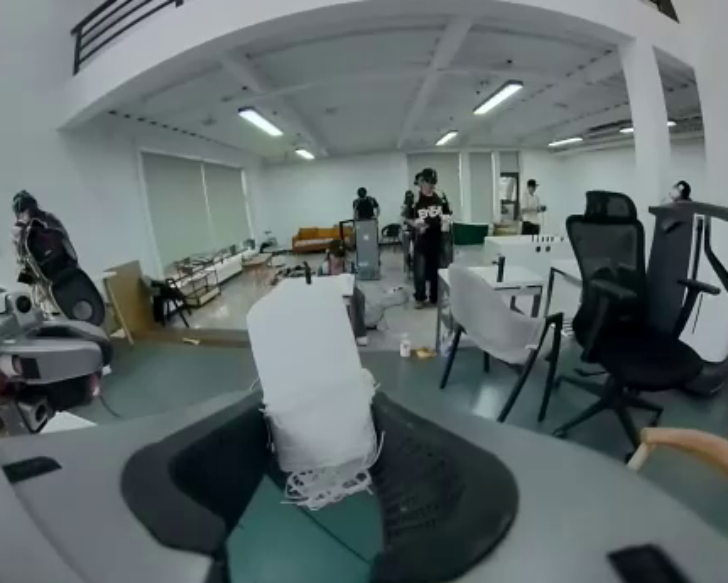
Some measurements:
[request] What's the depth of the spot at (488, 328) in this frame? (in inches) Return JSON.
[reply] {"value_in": 39.2}
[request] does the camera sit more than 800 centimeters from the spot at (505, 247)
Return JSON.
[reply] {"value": false}
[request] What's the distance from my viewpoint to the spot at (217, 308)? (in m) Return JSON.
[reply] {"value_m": 3.500}
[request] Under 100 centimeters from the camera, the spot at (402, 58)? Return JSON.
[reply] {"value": false}
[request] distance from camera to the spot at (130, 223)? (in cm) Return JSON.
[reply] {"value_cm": 237.2}
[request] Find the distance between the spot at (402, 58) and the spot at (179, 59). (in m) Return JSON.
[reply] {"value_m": 2.129}
